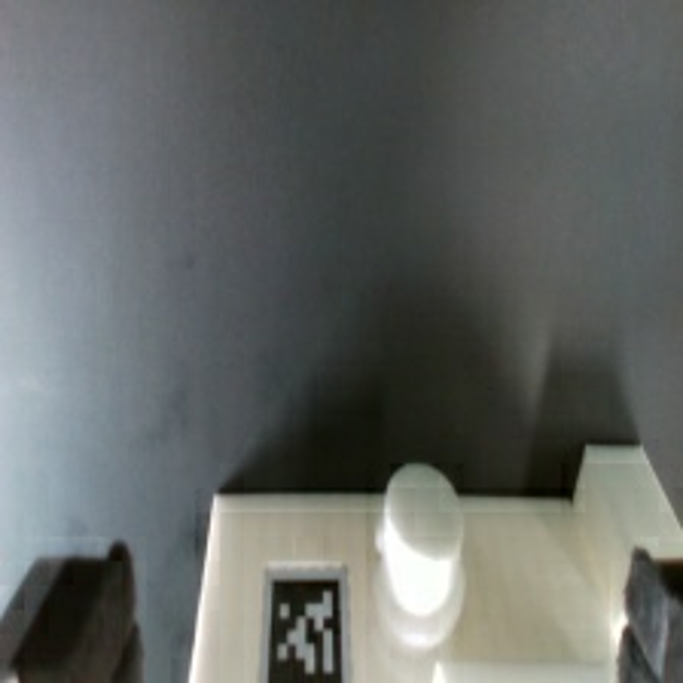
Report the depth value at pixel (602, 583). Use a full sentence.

Relative to the camera, pixel (602, 583) sits at a depth of 6 inches.

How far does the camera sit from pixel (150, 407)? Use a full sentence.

The camera is separated from pixel (150, 407) by 6 inches.

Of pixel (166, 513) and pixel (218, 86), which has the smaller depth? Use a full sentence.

Between pixel (166, 513) and pixel (218, 86), the one that comes first in depth is pixel (218, 86).

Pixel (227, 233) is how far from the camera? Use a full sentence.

The camera is separated from pixel (227, 233) by 5 inches.

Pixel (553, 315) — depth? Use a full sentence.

The image puts pixel (553, 315) at a depth of 6 inches.

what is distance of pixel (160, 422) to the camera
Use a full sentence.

The camera sees pixel (160, 422) at a depth of 6 inches.

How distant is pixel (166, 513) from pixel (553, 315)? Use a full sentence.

distance from pixel (553, 315) to pixel (166, 513) is roughly 5 inches

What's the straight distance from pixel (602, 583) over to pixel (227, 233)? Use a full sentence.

The distance of pixel (602, 583) from pixel (227, 233) is about 5 inches.

